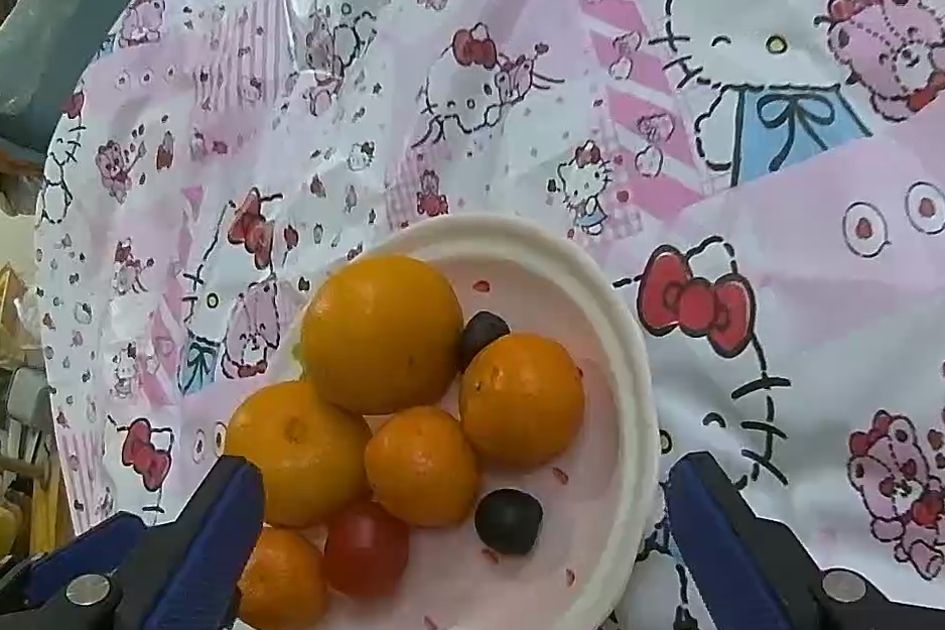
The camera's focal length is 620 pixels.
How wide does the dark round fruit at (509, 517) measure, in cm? approximately 2.2 cm
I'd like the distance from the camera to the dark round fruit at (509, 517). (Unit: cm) approximately 19.9 cm
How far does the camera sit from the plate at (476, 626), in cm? approximately 20.1 cm
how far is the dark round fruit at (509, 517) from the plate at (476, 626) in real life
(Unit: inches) approximately 1.8 in
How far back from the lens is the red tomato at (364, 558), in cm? approximately 22.0 cm
